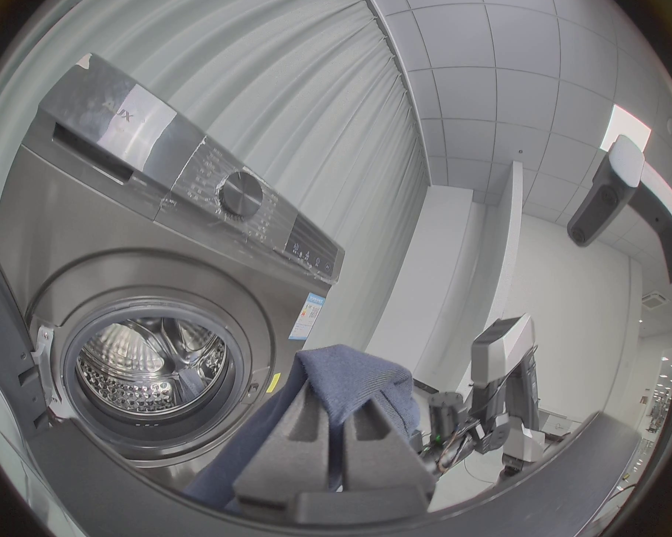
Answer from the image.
Which is nearest the camera out of pixel <433, 372> and pixel <469, 119>?
Answer: pixel <469, 119>
is pixel <353, 132> further away than 3 m from cam
Answer: no
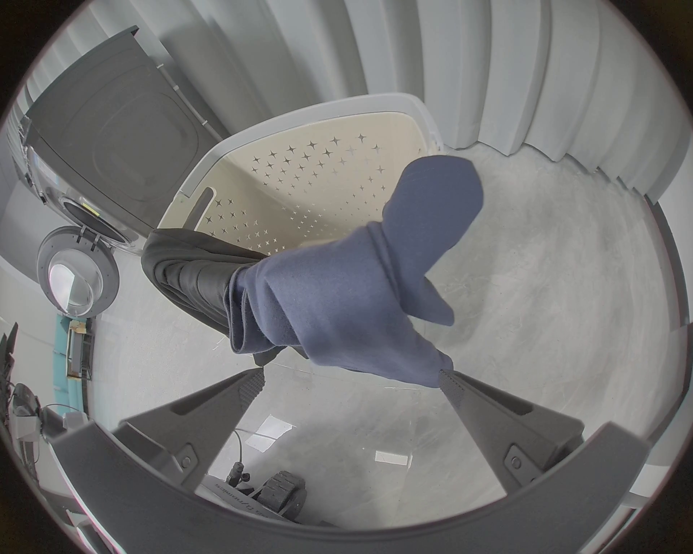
Which is nearest the camera out of pixel <244, 288> and pixel <461, 284>?
Answer: pixel <244, 288>
is pixel <275, 133> further away than 0.11 m from cam
Answer: yes
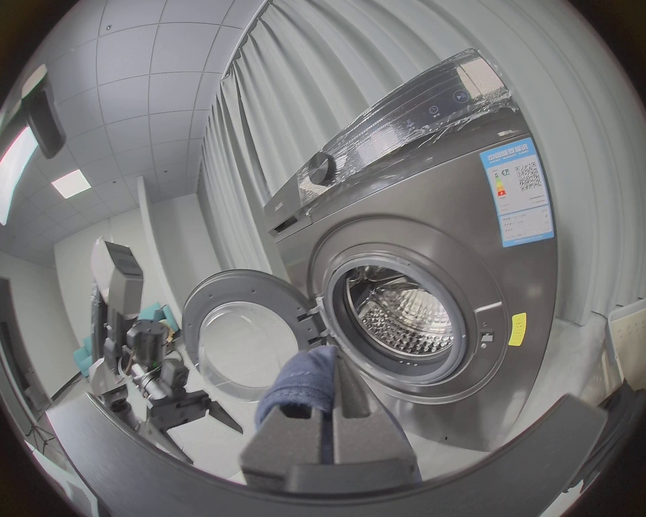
Which is nearest the camera out of pixel <391, 182> and pixel <293, 156>?
Answer: pixel <391, 182>
is pixel <187, 185> further away than 6 m from cam
Answer: no
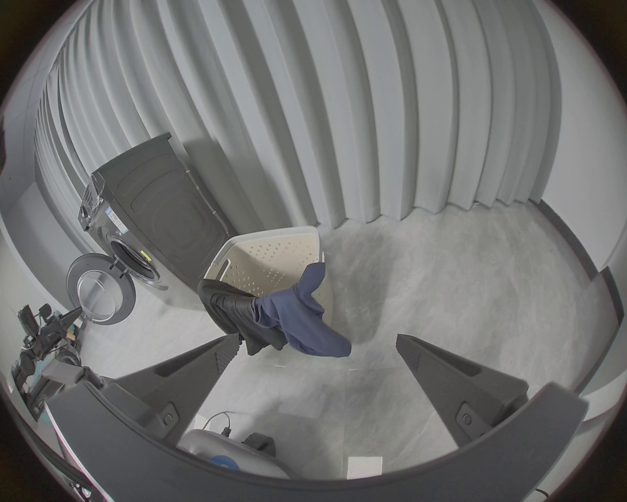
Which is nearest the camera out of pixel <200, 326> and pixel <298, 305>?
Answer: pixel <298, 305>
is pixel <213, 244> further away than 2 m from cam
Answer: no
